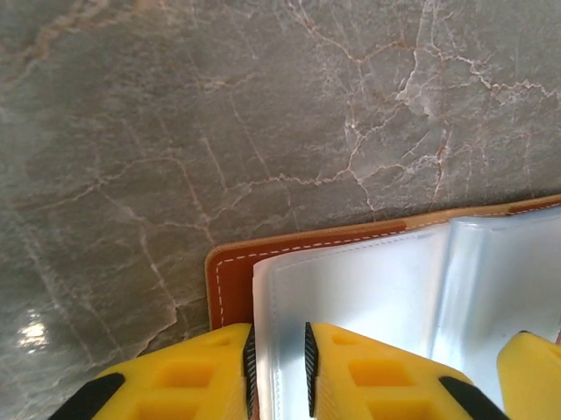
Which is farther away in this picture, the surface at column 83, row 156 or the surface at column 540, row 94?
surface at column 540, row 94
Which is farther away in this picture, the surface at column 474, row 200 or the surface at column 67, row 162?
surface at column 474, row 200
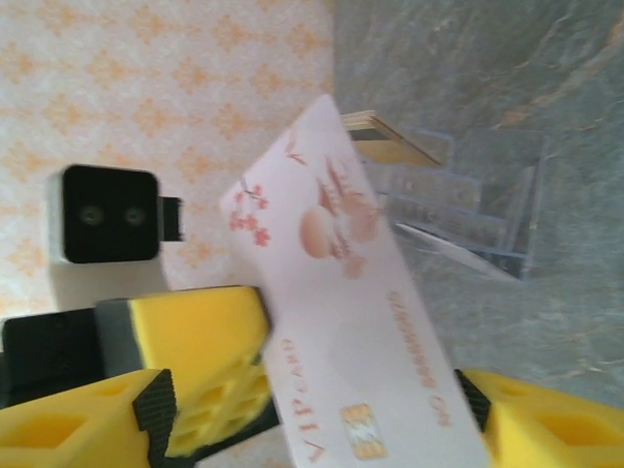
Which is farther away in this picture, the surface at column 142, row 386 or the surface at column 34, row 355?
surface at column 34, row 355
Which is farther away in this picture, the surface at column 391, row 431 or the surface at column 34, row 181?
surface at column 34, row 181
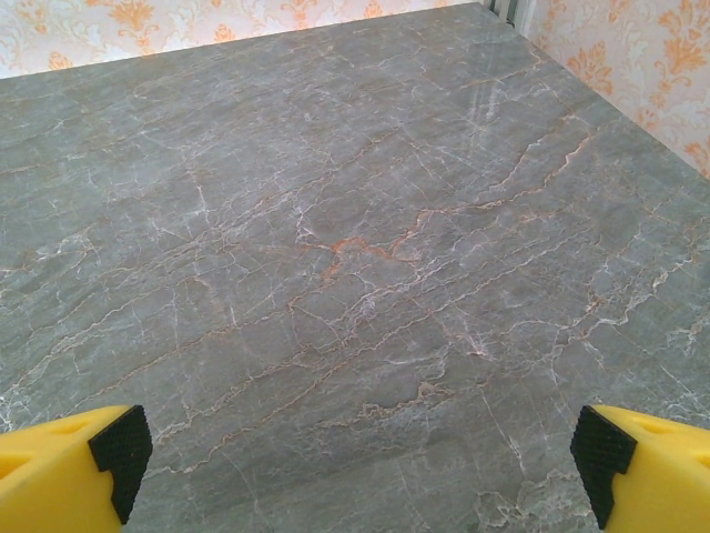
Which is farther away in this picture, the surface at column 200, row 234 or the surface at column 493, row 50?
surface at column 493, row 50
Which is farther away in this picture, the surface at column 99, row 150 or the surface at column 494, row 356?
surface at column 99, row 150
